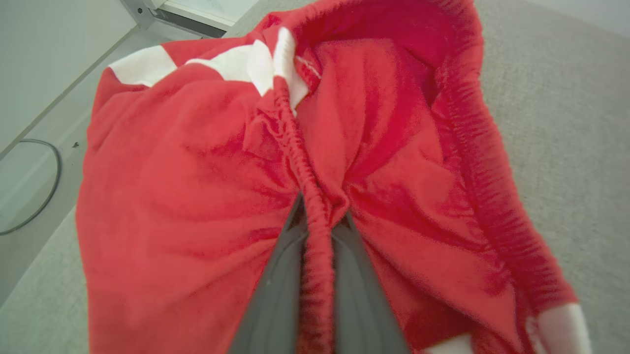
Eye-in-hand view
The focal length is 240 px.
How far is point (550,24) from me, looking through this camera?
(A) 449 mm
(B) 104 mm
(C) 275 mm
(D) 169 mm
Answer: (D) 169 mm
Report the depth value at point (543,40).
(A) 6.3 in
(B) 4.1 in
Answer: (A) 6.3 in
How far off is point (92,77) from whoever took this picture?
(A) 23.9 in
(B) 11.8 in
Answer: (A) 23.9 in
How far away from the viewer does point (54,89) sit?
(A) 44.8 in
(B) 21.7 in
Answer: (B) 21.7 in
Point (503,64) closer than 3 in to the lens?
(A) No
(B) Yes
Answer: (A) No
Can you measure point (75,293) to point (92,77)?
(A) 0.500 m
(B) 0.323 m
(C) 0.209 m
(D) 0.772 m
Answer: (D) 0.772 m
